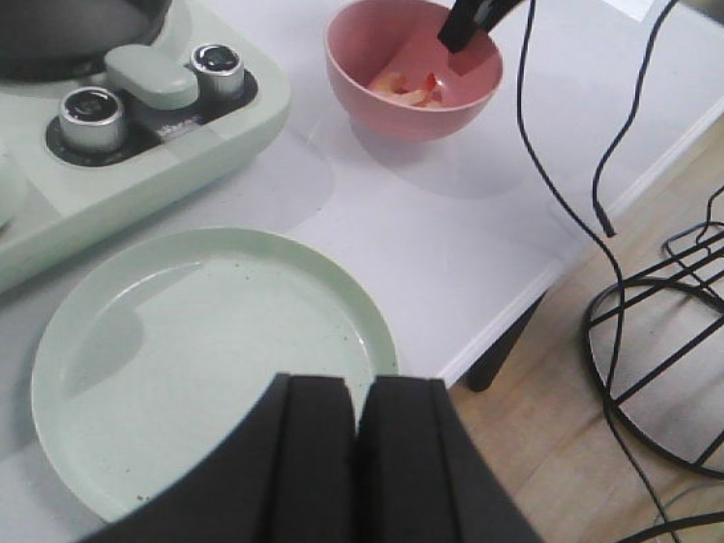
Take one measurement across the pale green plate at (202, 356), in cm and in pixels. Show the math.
Actual span ≈ 18.4 cm
Opposite edges: (33, 422), (357, 283)
Span in pixels = sqrt((357 - 33)^2 + (422 - 283)^2) = 353 px
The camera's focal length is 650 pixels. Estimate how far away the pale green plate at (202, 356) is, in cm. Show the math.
Distance from the camera = focal length * actual span / span in pixels = 650 * 18.4 / 353 = 33.9 cm
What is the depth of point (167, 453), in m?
0.323
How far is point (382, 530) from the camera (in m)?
0.074
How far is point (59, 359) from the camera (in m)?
0.336
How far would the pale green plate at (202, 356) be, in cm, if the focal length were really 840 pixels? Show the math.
Distance from the camera = focal length * actual span / span in pixels = 840 * 18.4 / 353 = 43.8 cm
